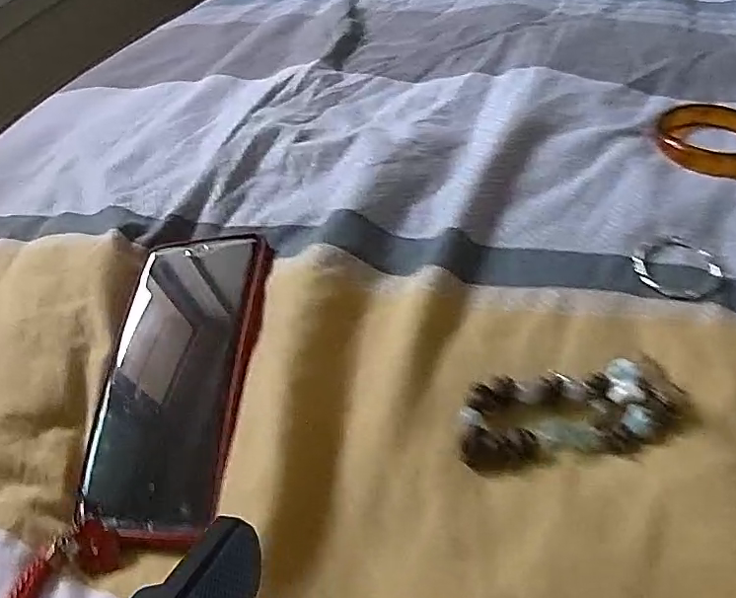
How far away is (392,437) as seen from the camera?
22.0 cm

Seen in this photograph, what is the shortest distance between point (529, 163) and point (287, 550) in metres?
0.231

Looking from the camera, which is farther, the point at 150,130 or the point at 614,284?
the point at 150,130

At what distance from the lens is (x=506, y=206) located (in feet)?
0.963

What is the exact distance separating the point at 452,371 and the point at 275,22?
49.6cm

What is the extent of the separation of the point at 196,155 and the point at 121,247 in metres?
0.091

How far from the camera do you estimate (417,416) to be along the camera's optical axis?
0.224 metres

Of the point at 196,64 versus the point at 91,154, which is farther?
the point at 196,64

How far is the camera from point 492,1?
53.8cm

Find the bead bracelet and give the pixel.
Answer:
[573,421]

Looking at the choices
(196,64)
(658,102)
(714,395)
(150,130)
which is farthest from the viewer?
(196,64)

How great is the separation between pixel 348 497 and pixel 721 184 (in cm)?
25.0

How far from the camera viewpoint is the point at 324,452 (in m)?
0.221

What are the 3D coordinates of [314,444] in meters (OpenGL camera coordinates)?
(-0.021, -0.053, -0.222)

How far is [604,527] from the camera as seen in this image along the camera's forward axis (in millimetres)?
176

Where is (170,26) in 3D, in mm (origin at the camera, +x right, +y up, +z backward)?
(-258, 329, -667)

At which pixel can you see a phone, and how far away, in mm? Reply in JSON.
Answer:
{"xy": [175, 381], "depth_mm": 267}

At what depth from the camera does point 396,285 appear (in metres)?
0.267

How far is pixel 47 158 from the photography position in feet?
1.527
